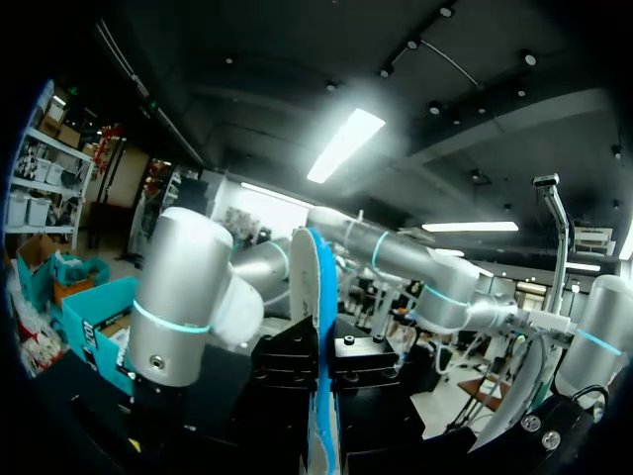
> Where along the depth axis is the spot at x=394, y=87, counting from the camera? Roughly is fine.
It's 5 ft away.
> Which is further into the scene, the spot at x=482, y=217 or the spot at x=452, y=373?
That would be the spot at x=482, y=217.
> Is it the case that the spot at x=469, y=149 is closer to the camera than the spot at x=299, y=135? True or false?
True
